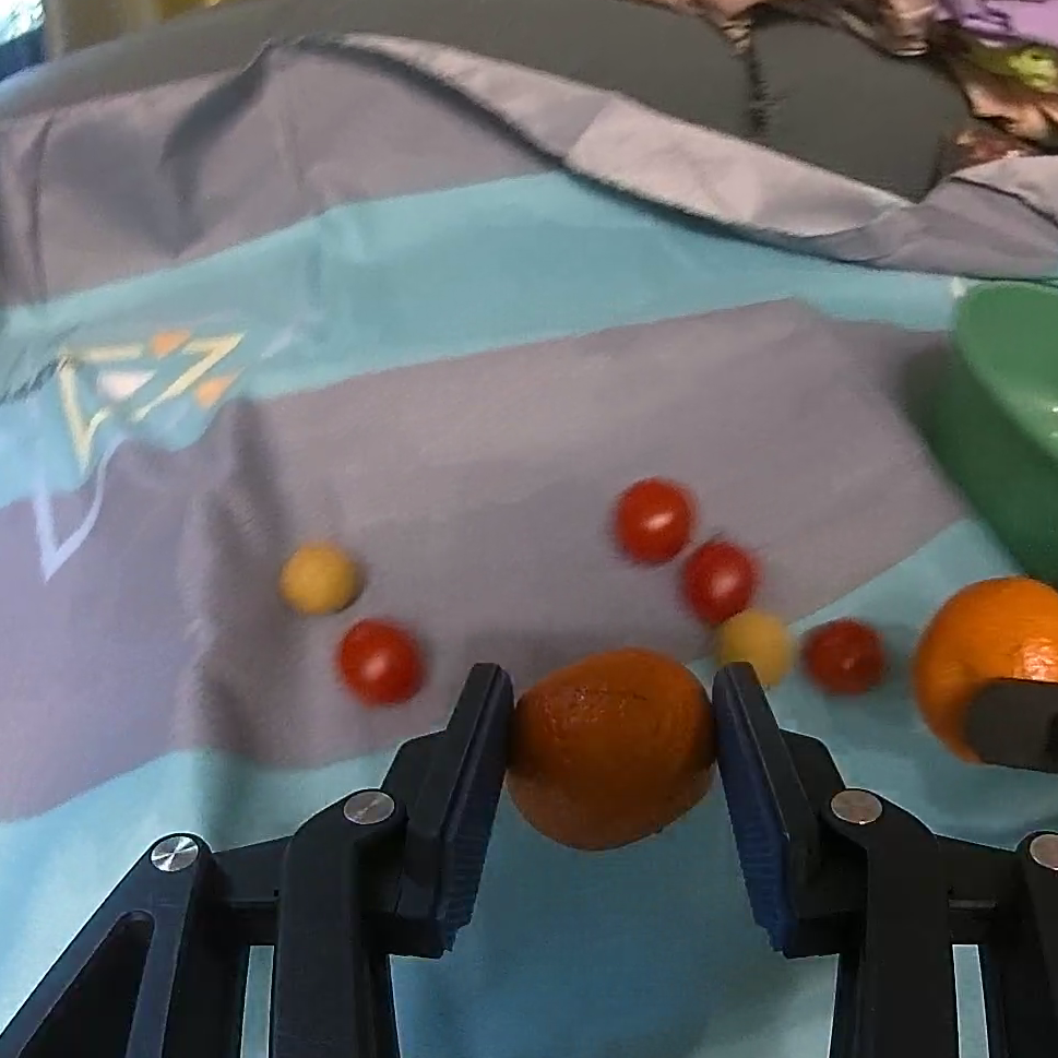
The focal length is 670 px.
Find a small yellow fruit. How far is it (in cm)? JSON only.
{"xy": [759, 643], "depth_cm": 21.1}
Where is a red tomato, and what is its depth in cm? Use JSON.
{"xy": [377, 653], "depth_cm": 19.5}
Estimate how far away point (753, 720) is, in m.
0.099
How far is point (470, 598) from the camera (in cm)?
23.6
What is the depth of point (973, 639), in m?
0.130
